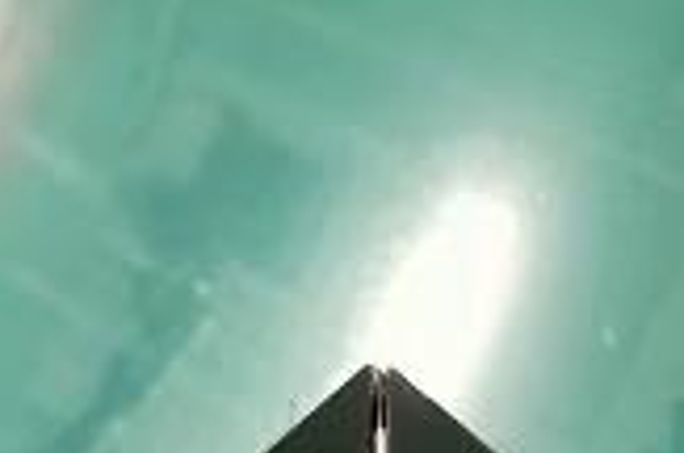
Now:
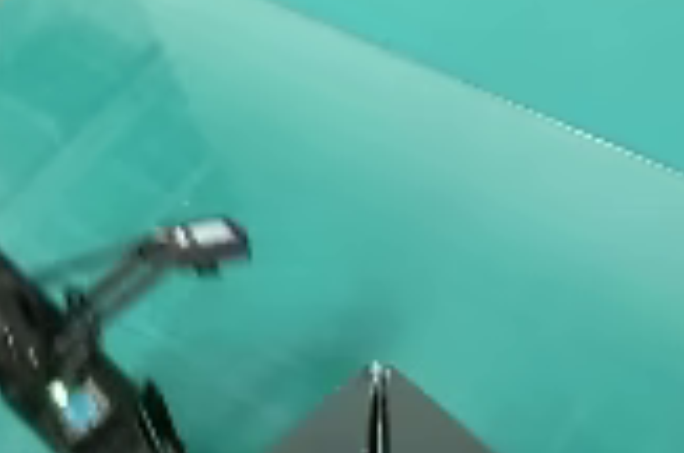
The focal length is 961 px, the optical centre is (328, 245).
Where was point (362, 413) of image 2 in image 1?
on the gripper
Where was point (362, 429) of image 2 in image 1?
on the gripper
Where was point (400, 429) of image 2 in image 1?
on the gripper
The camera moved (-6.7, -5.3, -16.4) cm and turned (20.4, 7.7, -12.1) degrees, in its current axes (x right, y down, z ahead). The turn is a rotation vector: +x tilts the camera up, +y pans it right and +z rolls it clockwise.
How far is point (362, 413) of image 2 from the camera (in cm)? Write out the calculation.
In image 1: it moves with the camera, so can't triangulate
Estimated depth ≈ 14.5 cm
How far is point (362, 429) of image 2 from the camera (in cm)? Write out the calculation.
In image 1: it moves with the camera, so can't triangulate
Estimated depth ≈ 13.8 cm
